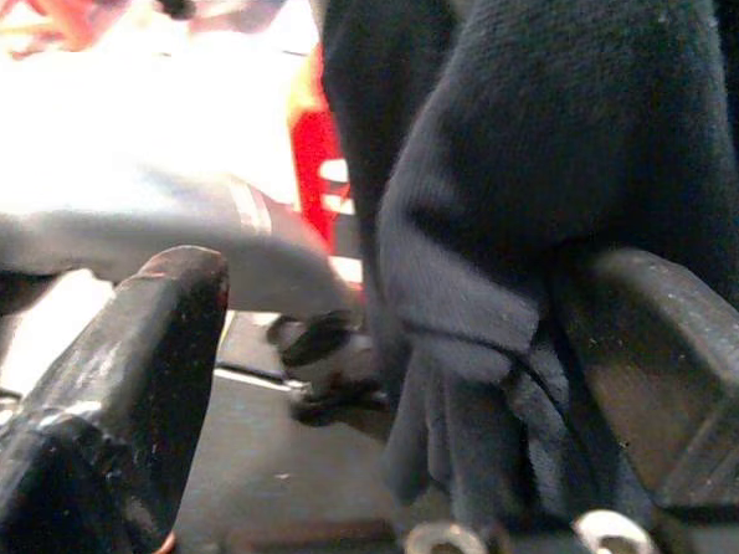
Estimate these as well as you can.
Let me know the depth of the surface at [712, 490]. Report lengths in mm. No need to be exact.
Around 66 mm.
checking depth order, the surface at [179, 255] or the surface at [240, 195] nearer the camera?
The surface at [179, 255].
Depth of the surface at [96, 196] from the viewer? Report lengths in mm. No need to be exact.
Around 262 mm.
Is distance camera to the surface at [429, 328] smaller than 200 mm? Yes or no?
Yes.
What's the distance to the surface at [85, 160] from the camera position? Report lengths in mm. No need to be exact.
Around 270 mm.
